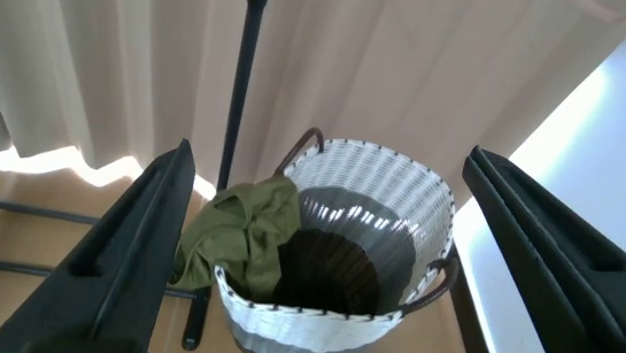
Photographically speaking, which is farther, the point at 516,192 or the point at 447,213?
the point at 447,213

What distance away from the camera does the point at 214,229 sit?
521 mm

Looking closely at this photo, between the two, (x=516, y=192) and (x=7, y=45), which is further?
(x=7, y=45)

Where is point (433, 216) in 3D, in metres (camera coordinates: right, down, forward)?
(0.255, 0.085, 0.789)

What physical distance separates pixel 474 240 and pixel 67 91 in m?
1.14

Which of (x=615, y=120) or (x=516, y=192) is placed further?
(x=615, y=120)

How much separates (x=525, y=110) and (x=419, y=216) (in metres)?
0.40

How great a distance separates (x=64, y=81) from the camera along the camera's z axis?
0.85 metres

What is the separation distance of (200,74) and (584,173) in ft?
2.93

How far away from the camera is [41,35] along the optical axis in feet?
2.52

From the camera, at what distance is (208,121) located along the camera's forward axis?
99.7cm

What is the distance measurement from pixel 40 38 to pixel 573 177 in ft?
3.96

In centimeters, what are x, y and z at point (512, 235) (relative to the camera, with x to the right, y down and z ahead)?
(7.0, 2.1, 13.1)

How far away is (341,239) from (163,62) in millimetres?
610

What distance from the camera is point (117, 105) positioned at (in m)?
0.93

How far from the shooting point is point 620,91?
78.3cm

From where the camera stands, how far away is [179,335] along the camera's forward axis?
0.82m

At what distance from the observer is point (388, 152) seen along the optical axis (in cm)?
82.0

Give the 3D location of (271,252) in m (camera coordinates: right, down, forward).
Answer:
(-0.067, 0.122, 0.597)

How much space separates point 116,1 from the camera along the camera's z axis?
734mm

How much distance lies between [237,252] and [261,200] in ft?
0.28
